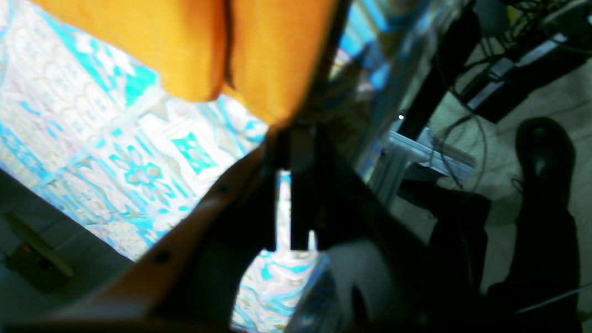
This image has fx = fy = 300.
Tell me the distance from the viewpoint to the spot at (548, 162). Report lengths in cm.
73.0
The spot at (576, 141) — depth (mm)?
734
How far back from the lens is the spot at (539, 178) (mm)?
747
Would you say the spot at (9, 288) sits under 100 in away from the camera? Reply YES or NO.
YES
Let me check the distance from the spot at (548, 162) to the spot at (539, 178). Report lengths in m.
0.044
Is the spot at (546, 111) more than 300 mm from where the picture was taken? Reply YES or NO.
YES
